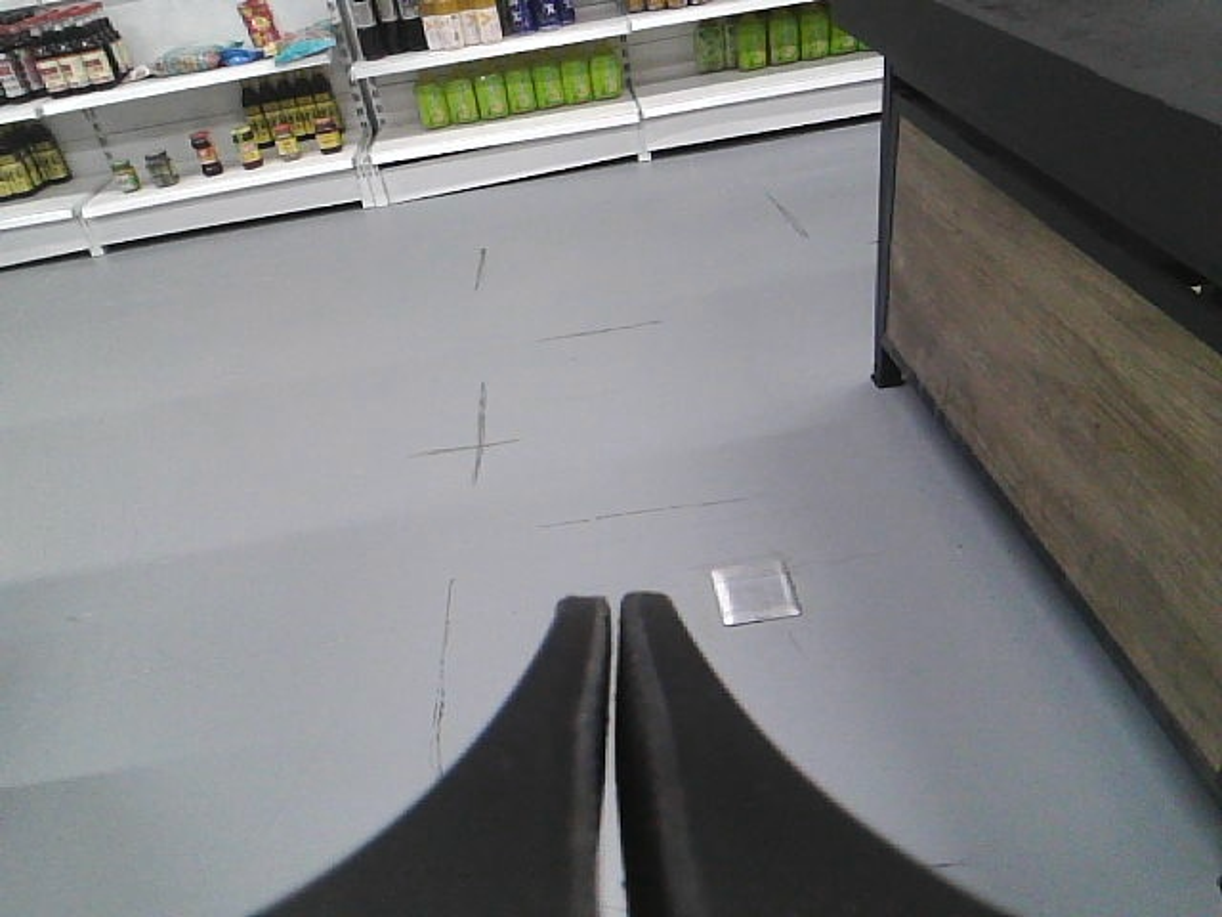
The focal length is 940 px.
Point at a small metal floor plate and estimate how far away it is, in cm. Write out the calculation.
Pixel: (755, 589)
Edges: (716, 598), (793, 587)
Apparent size = sqrt((793 - 716)^2 + (598 - 587)^2) = 78 px
Real size: about 11.8 cm
Distance from the camera = focal length * real size / apparent size = 940 * 11.8 / 78 = 142.2 cm
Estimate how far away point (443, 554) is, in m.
1.609
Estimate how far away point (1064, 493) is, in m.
1.169
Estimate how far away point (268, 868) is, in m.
1.163
